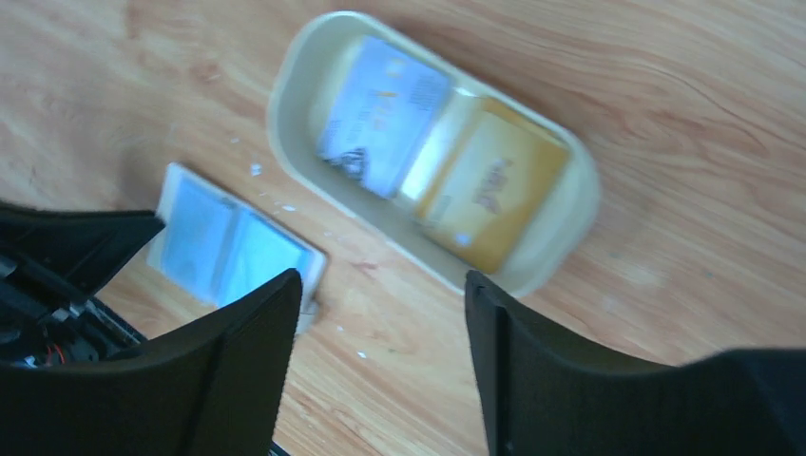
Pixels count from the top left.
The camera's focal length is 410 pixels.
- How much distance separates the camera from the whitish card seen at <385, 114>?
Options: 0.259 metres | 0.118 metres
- 0.259 metres
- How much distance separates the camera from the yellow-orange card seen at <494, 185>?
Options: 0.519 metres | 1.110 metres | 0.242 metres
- 0.242 metres
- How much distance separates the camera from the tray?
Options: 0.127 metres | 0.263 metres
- 0.263 metres
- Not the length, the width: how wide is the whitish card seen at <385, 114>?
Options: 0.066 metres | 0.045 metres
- 0.066 metres
